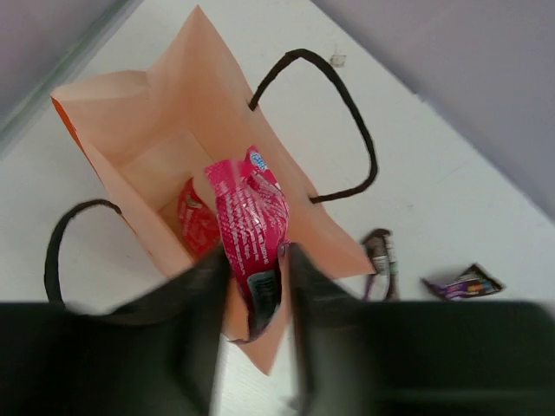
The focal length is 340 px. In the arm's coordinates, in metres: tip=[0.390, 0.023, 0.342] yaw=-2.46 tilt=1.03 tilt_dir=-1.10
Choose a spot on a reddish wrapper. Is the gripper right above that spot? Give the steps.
Reddish wrapper: pixel (198, 227)
Going straight down, the gripper lands at: (258, 249)
Offset right in the image ≈ 0.007 m (measured parallel to the ground, though from here the point appears left of the landing spot)
Offset up in the image ≈ 0.025 m
Image right, in the arm's axes = (cos(yaw), sin(yaw)) = (cos(-2.46), sin(-2.46)) = (-0.777, -0.630)
Image up, in the arm's axes = (-sin(yaw), cos(yaw)) = (0.630, -0.777)
Move = offset right × image right + offset up × image up = 0.007 × (-0.777, -0.630) + 0.025 × (0.630, -0.777) = (0.010, -0.024) m
New position = tip + move = (0.390, 0.023) + (0.010, -0.024) = (0.400, -0.001) m
Distance to move = √(0.010² + (-0.024)²) = 0.026 m
Lined up (within 0.02 m)? 0.026 ≥ 0.02, so no
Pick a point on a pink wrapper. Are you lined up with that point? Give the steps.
Pink wrapper: pixel (252, 217)
Going straight down, the gripper lands at: (258, 249)
Offset right in the image ≈ -0.012 m
Offset up in the image ≈ 0.010 m
Image right, in the arm's axes = (cos(yaw), sin(yaw)) = (cos(-2.46), sin(-2.46)) = (-0.777, -0.630)
Image up, in the arm's axes = (-sin(yaw), cos(yaw)) = (0.630, -0.777)
Move = offset right × image right + offset up × image up = -0.012 × (-0.777, -0.630) + 0.010 × (0.630, -0.777) = (0.016, 0.000) m
New position = tip + move = (0.390, 0.023) + (0.016, 0.000) = (0.406, 0.023) m
Distance to move = √(0.016² + 0.000²) = 0.016 m
Lined up (within 0.02 m)? 0.016 < 0.02, so yes
